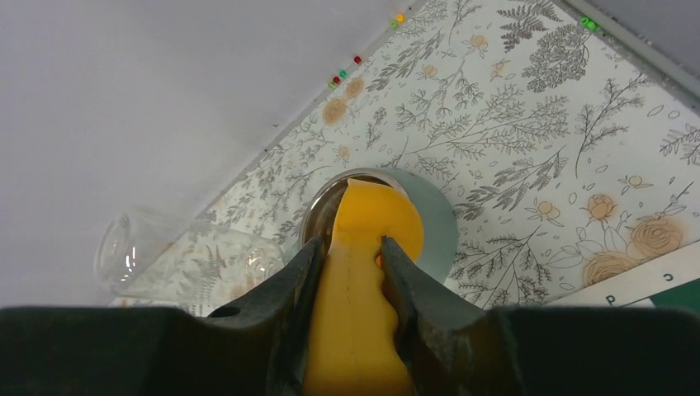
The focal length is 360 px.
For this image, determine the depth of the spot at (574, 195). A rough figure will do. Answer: Around 29 centimetres.
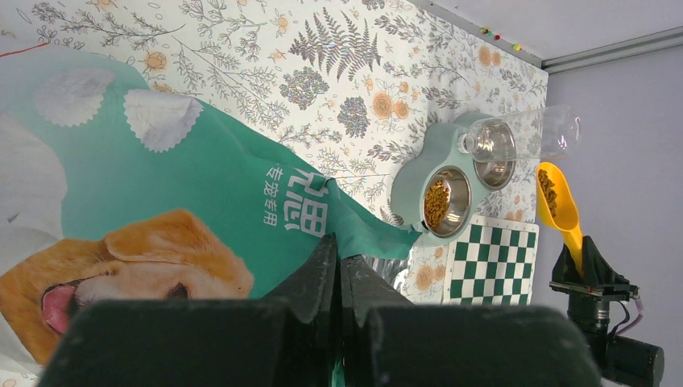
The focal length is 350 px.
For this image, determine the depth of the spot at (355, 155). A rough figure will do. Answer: Around 53 centimetres.
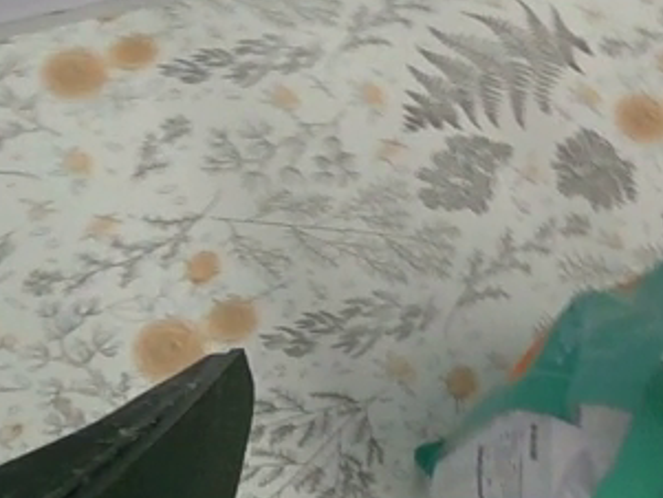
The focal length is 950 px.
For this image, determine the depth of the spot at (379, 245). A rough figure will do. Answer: Around 61 centimetres.
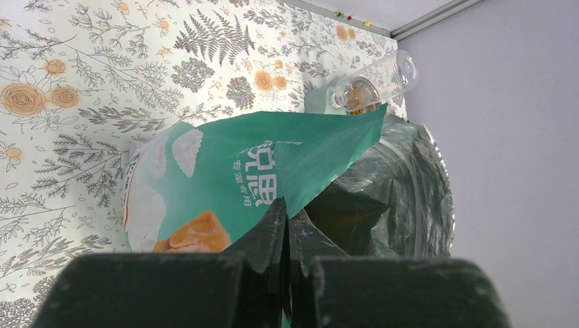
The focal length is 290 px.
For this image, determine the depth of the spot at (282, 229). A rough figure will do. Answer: Around 10 centimetres.
